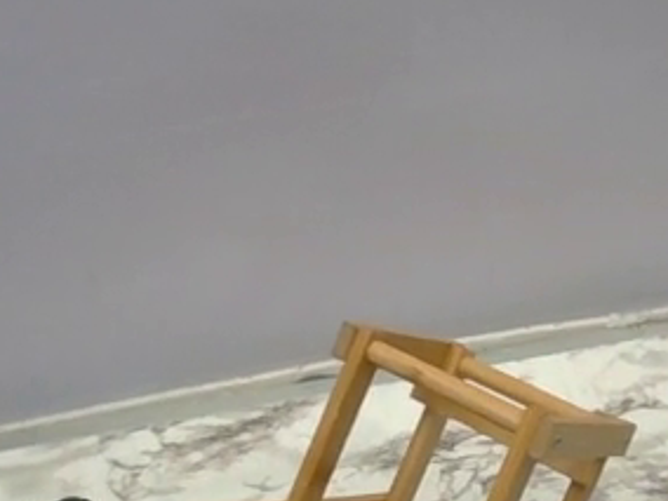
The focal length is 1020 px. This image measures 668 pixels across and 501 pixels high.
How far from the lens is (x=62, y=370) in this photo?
32.85 inches

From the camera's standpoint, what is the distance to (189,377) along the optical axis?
85.4 cm

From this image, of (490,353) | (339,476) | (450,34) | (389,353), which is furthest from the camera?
(490,353)

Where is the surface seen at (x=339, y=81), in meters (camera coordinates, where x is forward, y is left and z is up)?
(0.712, -0.006, 0.112)

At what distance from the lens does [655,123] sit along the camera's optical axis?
0.759 metres

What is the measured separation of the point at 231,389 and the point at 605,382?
0.306m

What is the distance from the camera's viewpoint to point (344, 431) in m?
0.535

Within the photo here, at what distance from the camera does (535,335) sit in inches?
33.55

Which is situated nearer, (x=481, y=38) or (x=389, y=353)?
(x=389, y=353)

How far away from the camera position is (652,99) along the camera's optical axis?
0.745 metres

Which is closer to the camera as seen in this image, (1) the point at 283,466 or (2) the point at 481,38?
(2) the point at 481,38

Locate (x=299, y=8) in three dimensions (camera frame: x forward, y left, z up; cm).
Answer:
(68.0, 1.9, 15.1)

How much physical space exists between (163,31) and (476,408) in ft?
1.091

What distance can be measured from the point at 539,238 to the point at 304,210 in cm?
18.9

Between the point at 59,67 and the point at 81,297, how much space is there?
186 mm

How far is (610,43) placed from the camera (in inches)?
28.13

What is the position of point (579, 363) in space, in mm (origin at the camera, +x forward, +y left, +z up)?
(822, -203, -93)

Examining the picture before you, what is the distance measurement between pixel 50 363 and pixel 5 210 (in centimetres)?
14.4

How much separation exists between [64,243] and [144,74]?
0.147 metres

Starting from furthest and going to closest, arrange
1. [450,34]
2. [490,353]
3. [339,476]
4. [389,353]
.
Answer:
[490,353] → [339,476] → [450,34] → [389,353]

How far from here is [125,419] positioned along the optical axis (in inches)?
33.06

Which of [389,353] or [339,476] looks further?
[339,476]

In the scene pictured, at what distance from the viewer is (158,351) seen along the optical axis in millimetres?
834
